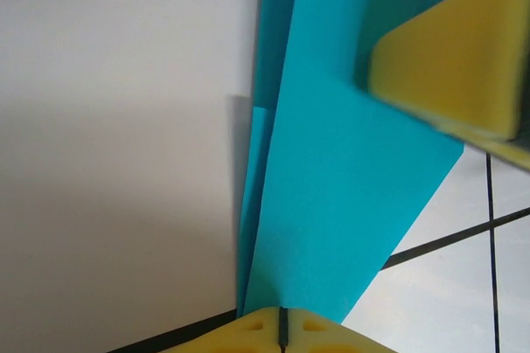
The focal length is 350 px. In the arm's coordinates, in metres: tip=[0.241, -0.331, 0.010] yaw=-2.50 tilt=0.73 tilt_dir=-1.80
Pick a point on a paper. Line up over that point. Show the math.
Paper: at (350, 181)
Going straight down, the gripper lands at: (275, 321)
Error right in the image ≈ 0.025 m
Error up in the image ≈ 0.040 m
Image right, in the arm's axes = (cos(yaw), sin(yaw)) = (cos(-2.50), sin(-2.50)) = (-0.801, -0.598)
Image up, in the arm's axes = (-sin(yaw), cos(yaw)) = (0.598, -0.801)
Move = error right × image right + error up × image up = 0.025 × (-0.801, -0.598) + 0.040 × (0.598, -0.801) = (0.004, -0.047) m
New position = tip + move = (0.241, -0.331) + (0.004, -0.047) = (0.245, -0.378) m
Distance to move = √(0.004² + (-0.047)²) = 0.047 m
Lined up to begin with (within 0.02 m)? 0.047 ≥ 0.02, so no
